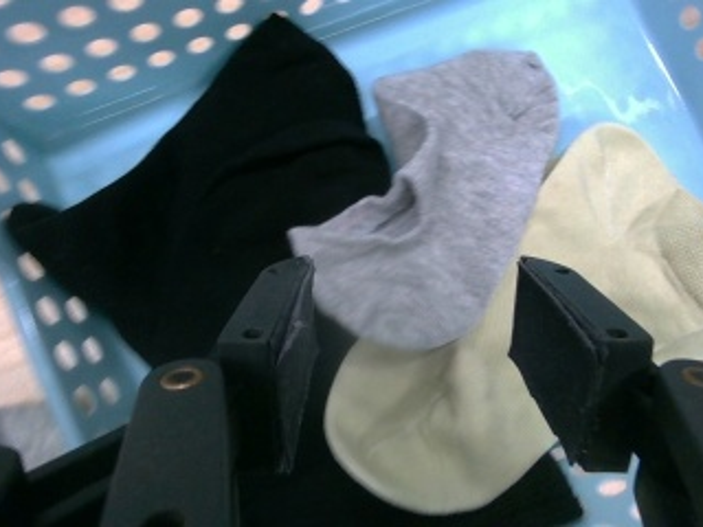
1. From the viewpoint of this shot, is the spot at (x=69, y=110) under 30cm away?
Yes.
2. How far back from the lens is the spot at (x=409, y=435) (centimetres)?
16.9cm.
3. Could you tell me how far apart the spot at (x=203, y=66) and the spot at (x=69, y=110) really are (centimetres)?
5.2cm.
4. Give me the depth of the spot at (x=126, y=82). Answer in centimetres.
17.7cm.
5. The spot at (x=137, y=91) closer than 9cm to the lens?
No.
